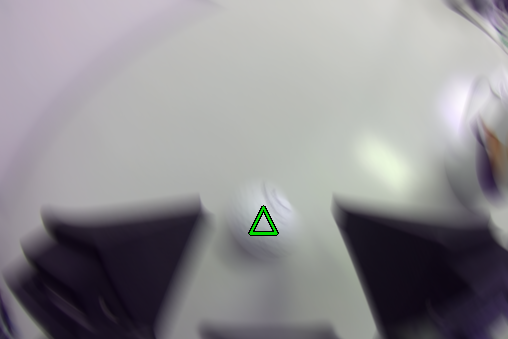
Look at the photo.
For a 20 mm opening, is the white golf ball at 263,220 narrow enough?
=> no
